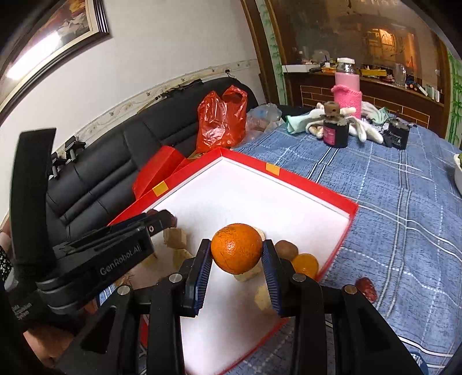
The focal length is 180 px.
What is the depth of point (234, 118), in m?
0.748
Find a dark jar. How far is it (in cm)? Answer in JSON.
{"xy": [335, 130], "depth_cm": 28.8}
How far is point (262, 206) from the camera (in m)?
0.234
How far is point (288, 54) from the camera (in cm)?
100.7
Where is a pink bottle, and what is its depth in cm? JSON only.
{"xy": [346, 89], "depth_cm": 30.4}
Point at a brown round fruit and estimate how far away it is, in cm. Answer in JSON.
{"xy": [286, 250], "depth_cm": 15.9}
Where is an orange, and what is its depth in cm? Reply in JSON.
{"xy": [236, 249], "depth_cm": 9.8}
